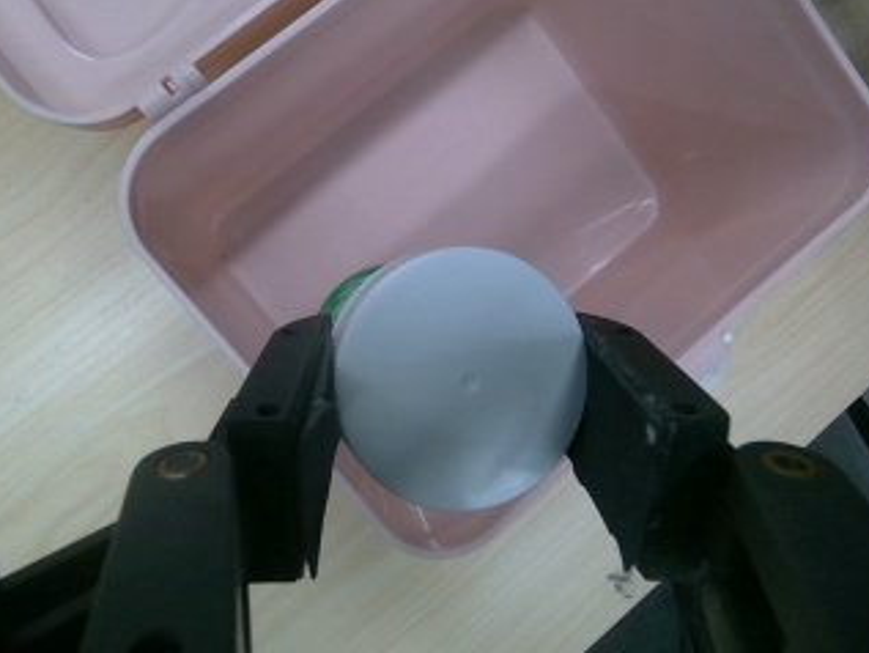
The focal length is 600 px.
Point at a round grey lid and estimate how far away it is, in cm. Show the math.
Position in the image: (459, 393)
Edge pixels: (335, 378), (585, 378)
Apparent size = 585 - 335 = 250 px
Real size ≈ 3.8 cm
Distance = focal length · real size / apparent size = 600 · 3.8 / 250 = 9.1 cm
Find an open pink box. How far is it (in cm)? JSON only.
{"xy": [500, 160], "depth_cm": 30.9}
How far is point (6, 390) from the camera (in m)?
0.281
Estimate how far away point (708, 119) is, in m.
0.258
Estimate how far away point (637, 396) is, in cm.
7.6
